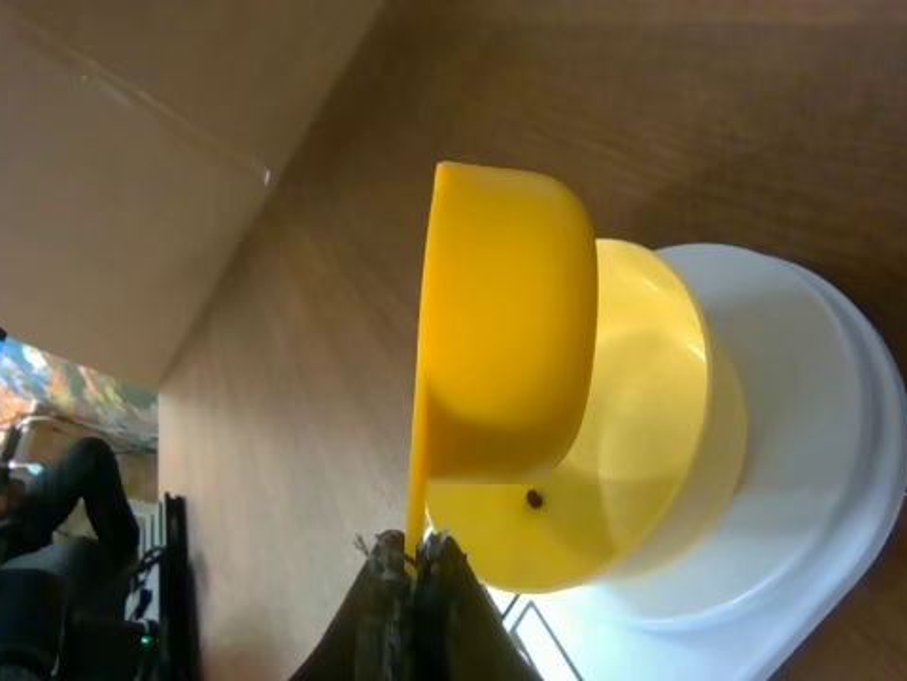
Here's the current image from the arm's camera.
Give the along-axis distance from the fingertip plane to the white scale at [701, 621].
6 cm
left or right to line up w/ the white scale at [701, 621]?
Right
What is the current distance between the fingertips and the small yellow scoop at [509, 267]?
5 cm
